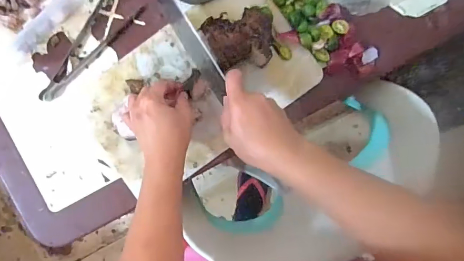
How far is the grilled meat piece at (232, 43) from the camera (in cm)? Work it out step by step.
Edge pixels: (200, 33), (272, 15)
Real span ≈ 10.2 cm
Span in the image = √((272 − 200)² + (33 − 15)²) = 74 px
Focal length ≈ 360 px
Depth = focal length × real span / span in the image = 360 × 10.2 / 74 = 49.6 cm
